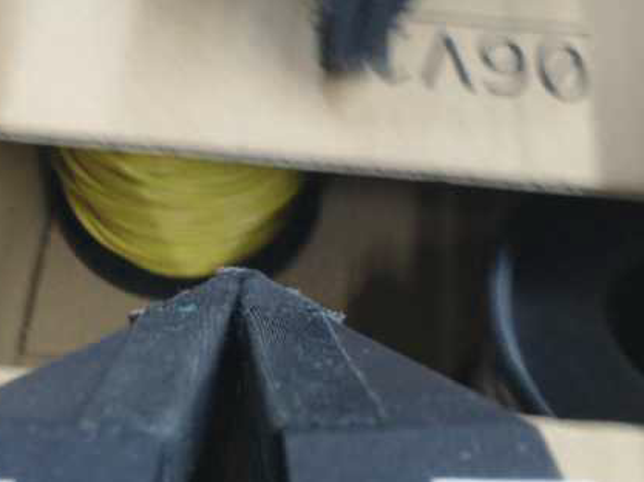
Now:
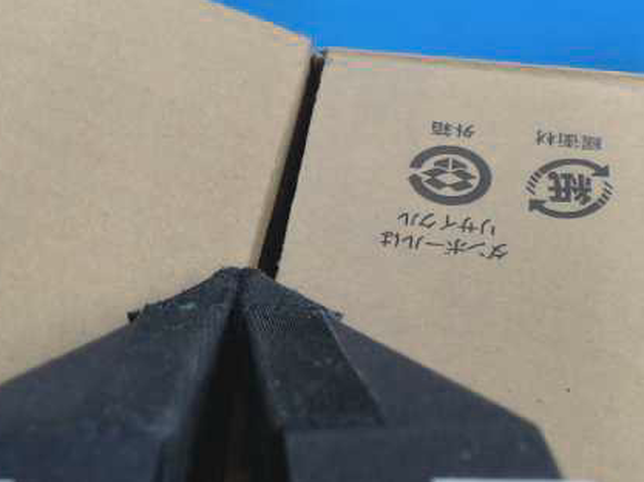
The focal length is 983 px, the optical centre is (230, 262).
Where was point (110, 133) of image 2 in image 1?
out of view
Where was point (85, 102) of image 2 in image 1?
out of view
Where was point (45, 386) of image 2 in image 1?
on the gripper
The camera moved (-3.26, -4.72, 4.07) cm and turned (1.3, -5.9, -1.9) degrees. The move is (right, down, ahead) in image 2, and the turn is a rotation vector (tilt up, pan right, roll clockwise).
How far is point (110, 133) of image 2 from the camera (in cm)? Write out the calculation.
Same point in image 1: out of view, so can't triangulate
Depth by eye ≈ 16.2 cm
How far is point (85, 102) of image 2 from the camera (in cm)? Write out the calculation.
Same point in image 1: out of view, so can't triangulate
Depth by eye ≈ 16.3 cm
